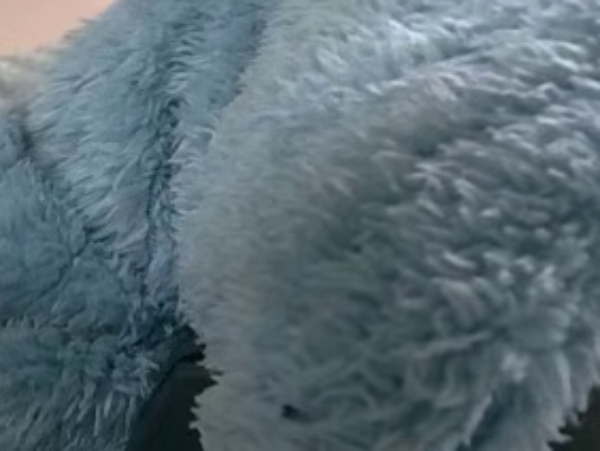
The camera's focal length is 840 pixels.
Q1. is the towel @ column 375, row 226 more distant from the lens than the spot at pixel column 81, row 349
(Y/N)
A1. N

